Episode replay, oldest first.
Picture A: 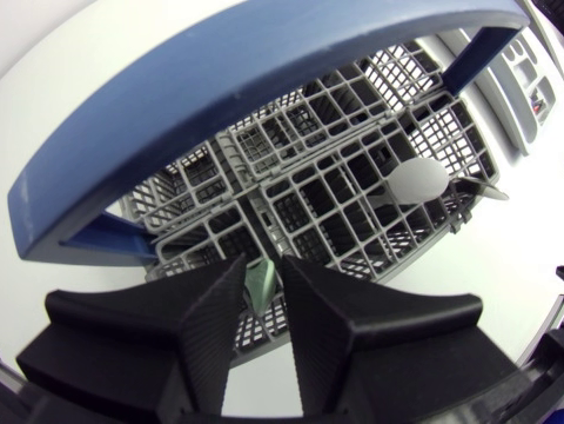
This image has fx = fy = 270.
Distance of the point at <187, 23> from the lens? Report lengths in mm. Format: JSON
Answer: {"result_mm": 268}
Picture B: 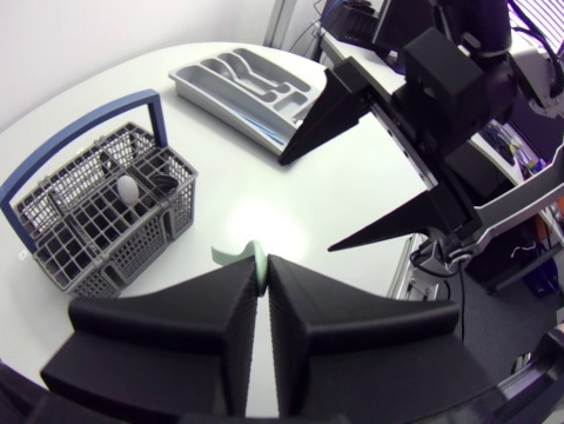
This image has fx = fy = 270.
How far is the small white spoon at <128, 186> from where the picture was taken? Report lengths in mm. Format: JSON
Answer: {"result_mm": 250}
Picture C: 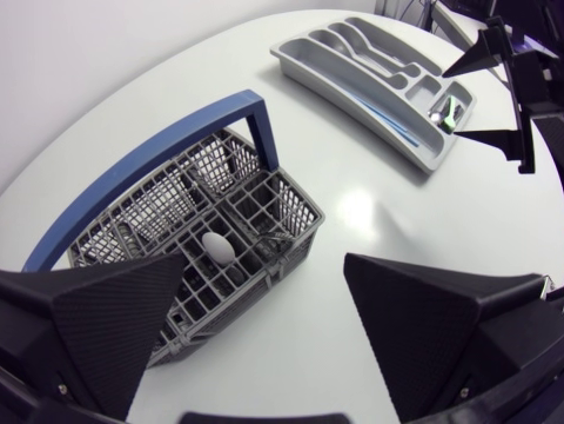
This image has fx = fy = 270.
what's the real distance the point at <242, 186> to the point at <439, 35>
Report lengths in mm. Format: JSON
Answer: {"result_mm": 1525}
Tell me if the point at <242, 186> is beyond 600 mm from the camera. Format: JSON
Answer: {"result": false}
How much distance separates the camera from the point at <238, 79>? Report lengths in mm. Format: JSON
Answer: {"result_mm": 473}
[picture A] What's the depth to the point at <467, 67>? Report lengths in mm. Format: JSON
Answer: {"result_mm": 116}
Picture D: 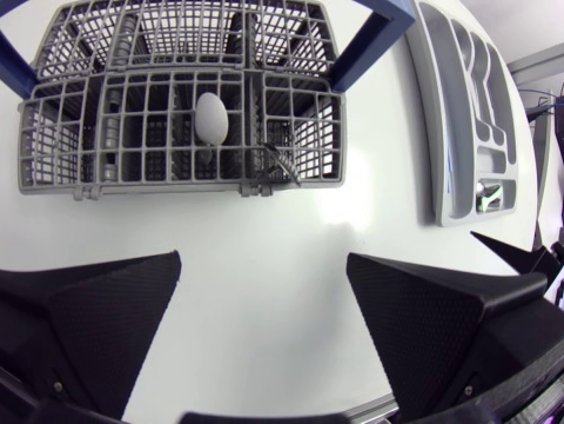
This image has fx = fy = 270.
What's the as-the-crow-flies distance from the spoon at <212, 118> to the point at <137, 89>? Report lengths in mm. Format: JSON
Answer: {"result_mm": 63}
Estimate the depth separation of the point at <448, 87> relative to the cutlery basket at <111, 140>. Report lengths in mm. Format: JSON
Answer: {"result_mm": 213}
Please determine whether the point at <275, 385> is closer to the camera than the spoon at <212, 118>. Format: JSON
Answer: {"result": false}
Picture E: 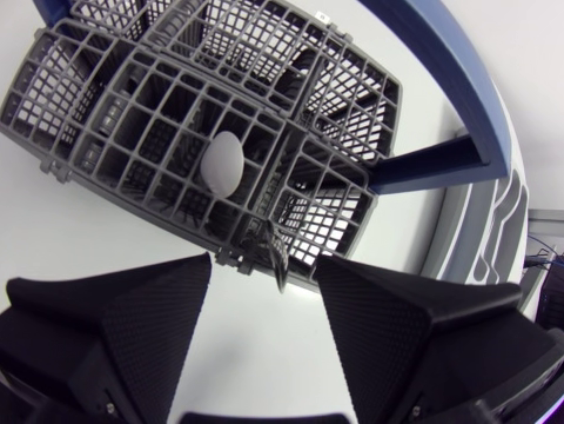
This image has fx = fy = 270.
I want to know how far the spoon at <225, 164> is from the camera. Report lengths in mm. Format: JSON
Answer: {"result_mm": 102}
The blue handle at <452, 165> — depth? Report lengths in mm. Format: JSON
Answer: {"result_mm": 88}
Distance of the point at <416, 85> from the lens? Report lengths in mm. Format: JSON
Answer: {"result_mm": 322}
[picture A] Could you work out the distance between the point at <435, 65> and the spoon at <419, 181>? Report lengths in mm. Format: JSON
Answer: {"result_mm": 103}
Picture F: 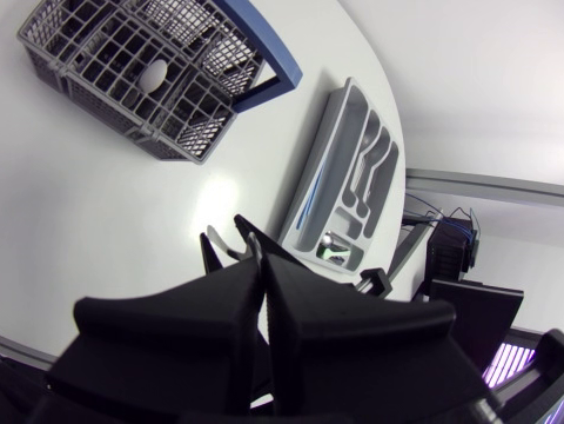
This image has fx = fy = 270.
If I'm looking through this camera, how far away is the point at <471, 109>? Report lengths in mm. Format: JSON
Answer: {"result_mm": 672}
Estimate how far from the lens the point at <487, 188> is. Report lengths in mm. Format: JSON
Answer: {"result_mm": 651}
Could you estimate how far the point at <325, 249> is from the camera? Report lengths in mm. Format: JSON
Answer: {"result_mm": 542}
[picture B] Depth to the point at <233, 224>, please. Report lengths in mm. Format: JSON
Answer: {"result_mm": 428}
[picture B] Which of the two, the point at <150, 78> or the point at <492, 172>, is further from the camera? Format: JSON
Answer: {"result": "point at <492, 172>"}
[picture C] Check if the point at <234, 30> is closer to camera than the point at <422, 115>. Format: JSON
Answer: {"result": false}
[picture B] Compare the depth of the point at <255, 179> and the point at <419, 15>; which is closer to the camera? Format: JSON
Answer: {"result": "point at <255, 179>"}
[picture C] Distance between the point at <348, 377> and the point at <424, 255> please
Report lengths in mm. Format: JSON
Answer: {"result_mm": 187}
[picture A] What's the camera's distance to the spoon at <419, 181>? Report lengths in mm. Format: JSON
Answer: {"result_mm": 114}
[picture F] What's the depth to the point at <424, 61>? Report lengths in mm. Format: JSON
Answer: {"result_mm": 601}
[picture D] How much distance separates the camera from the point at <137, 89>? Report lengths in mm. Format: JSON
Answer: {"result_mm": 134}
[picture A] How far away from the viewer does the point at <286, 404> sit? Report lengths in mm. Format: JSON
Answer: {"result_mm": 223}
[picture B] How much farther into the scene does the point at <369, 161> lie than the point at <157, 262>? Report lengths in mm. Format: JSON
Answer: {"result_mm": 269}
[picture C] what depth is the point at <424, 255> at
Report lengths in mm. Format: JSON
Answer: {"result_mm": 326}
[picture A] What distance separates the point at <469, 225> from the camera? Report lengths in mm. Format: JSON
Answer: {"result_mm": 261}
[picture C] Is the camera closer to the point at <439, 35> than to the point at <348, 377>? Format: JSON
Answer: {"result": false}
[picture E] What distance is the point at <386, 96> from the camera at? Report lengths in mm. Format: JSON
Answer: {"result_mm": 158}
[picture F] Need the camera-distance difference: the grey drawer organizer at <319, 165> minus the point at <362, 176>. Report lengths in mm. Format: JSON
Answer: {"result_mm": -178}
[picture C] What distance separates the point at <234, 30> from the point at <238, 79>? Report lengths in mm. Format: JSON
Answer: {"result_mm": 235}
